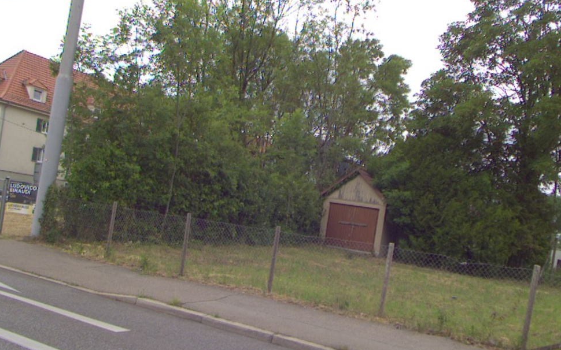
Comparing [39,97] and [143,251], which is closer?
[143,251]

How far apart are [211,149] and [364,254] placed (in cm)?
1069

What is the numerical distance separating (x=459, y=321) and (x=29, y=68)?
58.7 m

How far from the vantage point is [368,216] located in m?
26.4

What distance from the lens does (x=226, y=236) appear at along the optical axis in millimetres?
20266

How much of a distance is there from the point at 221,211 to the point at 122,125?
4417 millimetres

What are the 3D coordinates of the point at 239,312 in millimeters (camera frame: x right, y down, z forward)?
(-657, 2114, 8918)

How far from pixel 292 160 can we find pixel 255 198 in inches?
148

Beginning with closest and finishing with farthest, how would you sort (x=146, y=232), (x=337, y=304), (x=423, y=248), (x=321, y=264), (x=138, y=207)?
(x=337, y=304) → (x=146, y=232) → (x=138, y=207) → (x=321, y=264) → (x=423, y=248)

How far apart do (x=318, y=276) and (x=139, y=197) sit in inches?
221

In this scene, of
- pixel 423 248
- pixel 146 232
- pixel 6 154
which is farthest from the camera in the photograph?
pixel 6 154

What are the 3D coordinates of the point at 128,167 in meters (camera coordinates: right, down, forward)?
(-4.19, -0.20, 15.68)

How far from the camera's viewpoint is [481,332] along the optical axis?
9.47m

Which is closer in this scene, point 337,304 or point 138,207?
point 337,304

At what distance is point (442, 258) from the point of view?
25.0 metres

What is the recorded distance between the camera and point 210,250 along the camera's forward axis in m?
18.0

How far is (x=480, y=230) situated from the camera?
2354 centimetres

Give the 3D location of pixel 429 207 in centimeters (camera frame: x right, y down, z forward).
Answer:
(634, 136, 2447)

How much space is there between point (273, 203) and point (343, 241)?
5.82 metres

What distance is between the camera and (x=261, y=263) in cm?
1637

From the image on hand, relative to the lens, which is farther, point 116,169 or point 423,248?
point 423,248

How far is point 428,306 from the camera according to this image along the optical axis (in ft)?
40.8

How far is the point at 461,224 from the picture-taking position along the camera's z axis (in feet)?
79.0
